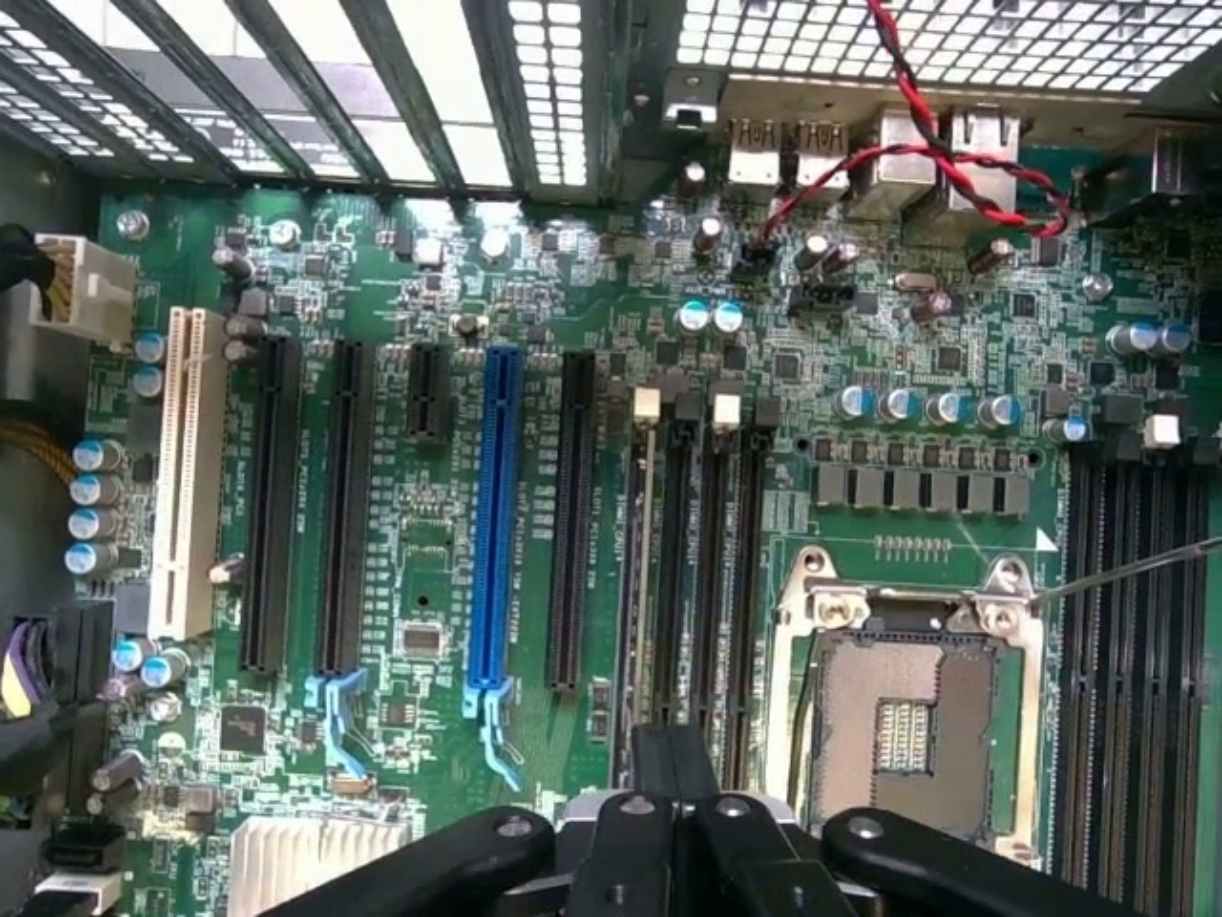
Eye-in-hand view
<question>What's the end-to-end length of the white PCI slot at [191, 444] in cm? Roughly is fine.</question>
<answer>~8 cm</answer>
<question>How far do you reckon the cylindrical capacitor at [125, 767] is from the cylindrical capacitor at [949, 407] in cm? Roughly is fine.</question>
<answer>~24 cm</answer>
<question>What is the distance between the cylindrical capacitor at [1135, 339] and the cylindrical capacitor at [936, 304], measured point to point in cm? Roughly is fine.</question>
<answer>~6 cm</answer>
